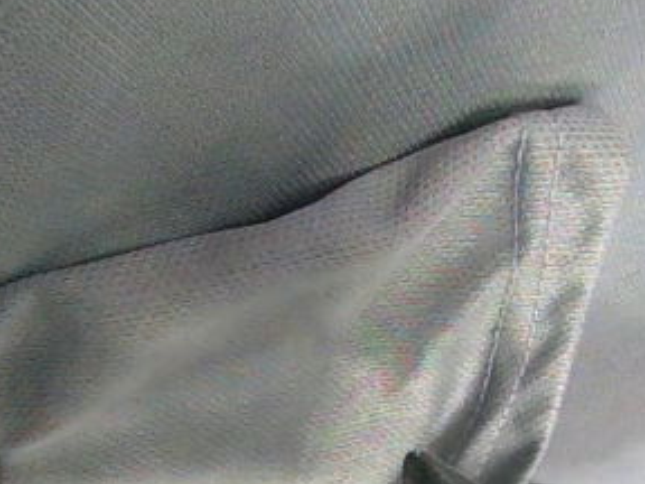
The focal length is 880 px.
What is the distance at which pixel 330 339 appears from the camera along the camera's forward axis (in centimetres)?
15.7

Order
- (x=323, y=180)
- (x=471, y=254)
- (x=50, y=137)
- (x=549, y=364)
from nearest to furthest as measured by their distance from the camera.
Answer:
(x=50, y=137) → (x=323, y=180) → (x=471, y=254) → (x=549, y=364)

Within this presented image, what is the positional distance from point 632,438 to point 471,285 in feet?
0.42

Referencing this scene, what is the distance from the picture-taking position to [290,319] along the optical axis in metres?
0.15

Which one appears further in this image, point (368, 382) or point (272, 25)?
point (368, 382)

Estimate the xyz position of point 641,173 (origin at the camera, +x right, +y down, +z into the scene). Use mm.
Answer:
(60, -12, 176)

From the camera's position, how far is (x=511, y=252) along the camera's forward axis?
0.16 metres

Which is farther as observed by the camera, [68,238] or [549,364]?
[549,364]

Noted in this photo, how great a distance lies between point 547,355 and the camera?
18.6cm

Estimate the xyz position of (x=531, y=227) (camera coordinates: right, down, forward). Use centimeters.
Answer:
(3.6, -0.2, 15.9)

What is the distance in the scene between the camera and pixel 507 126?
14.3 cm

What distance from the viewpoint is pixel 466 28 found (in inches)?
5.10

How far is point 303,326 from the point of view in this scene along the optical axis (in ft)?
0.49

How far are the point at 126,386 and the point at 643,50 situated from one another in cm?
9.9

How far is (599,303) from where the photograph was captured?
200 mm

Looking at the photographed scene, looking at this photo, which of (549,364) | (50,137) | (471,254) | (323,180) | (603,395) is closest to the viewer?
(50,137)

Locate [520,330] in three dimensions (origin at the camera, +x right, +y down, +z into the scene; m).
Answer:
(0.038, 0.018, 0.175)

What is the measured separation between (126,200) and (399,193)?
44 millimetres

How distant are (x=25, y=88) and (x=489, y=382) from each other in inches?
4.68

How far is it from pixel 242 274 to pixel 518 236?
5.4 centimetres

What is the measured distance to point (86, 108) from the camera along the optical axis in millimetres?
106

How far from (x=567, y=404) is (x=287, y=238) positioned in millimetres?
121
